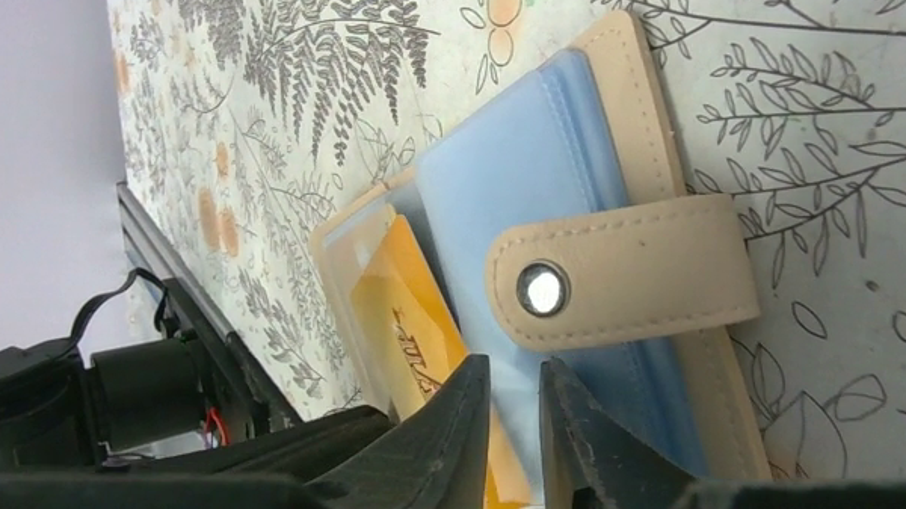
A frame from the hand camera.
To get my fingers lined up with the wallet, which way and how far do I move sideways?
0.013 m to the right

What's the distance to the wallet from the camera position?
Around 0.111 m

